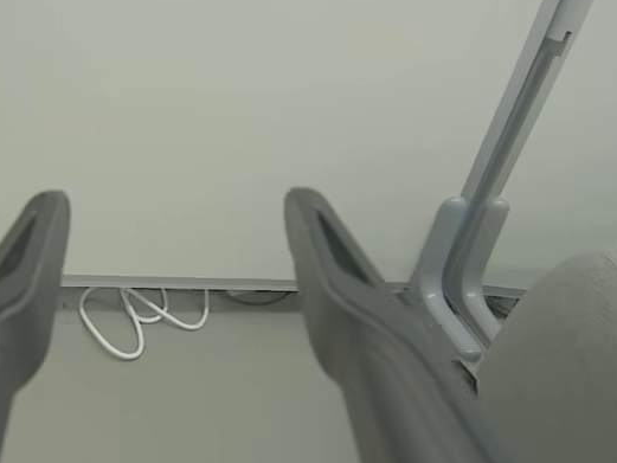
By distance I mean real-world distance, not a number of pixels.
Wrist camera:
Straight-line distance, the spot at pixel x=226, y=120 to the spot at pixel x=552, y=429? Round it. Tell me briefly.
Approximately 19 in.
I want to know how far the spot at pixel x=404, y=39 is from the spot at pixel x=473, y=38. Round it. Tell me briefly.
Around 4 in.
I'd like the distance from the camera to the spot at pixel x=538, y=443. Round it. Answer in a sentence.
I'd estimate 26 in.
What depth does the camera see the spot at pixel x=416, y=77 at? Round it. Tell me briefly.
Around 31 in.
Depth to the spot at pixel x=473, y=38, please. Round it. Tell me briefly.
Approximately 31 in.
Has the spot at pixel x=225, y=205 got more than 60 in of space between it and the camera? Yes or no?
no
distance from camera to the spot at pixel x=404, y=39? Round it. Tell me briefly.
About 30 in.
